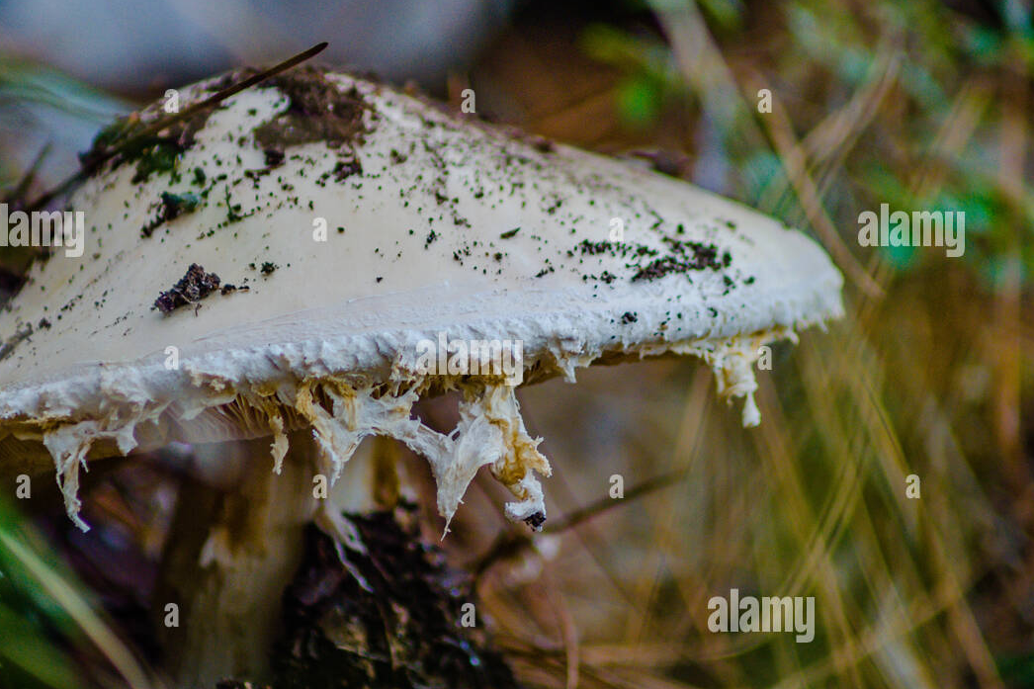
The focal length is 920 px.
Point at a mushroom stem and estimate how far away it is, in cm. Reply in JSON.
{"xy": [251, 554], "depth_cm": 13.1}
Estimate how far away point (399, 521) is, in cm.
13.9
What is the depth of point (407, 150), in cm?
11.3
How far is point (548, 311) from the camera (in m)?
0.096
